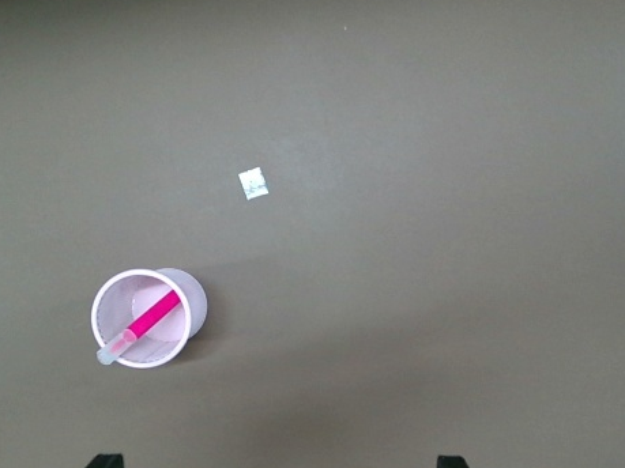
Operator: How far does the small white scrap at (253, 182) lie from the point of view of this shot?
Robot: 56.4 cm
Operator: Camera distance of the spot at (185, 264)?
Robot: 56.4 cm
Operator: Please report the distance between the lens and the spot at (143, 282).
Robot: 52.4 cm
Operator: Need depth of the spot at (53, 113) from the camera.
Robot: 56.1 cm
Operator: i need the depth for the spot at (21, 331)
Robot: 56.1 cm
Operator: Can you measure the small white scrap at (253, 182) to the spot at (21, 331)?
Robot: 29.8 cm
Operator: What's the z-distance of the spot at (194, 429) from the camera?
Robot: 56.4 cm
